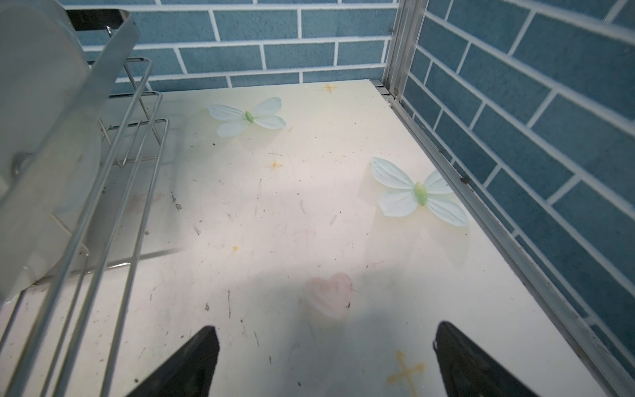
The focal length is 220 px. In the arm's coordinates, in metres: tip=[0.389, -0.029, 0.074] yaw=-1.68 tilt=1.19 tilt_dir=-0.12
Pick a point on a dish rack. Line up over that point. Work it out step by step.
Dish rack: pixel (84, 17)
Where the gripper would land: (318, 362)
Gap right in the image ~ -0.205 m
Gap up in the image ~ 0.224 m
Image right, in the arm's axes = (cos(yaw), sin(yaw)) = (cos(-1.68), sin(-1.68)) = (-0.109, -0.994)
Image up, in the arm's axes = (-sin(yaw), cos(yaw)) = (0.994, -0.109)
Move = gap right * image right + gap up * image up = -0.205 * (-0.109, -0.994) + 0.224 * (0.994, -0.109) = (0.245, 0.179) m
New position = tip + move = (0.389, -0.029) + (0.245, 0.179) = (0.634, 0.150) m
Distance to move = sqrt(0.245**2 + 0.179**2) = 0.303 m
Lined up before moving (within 0.02 m)? 0.303 >= 0.02, so no
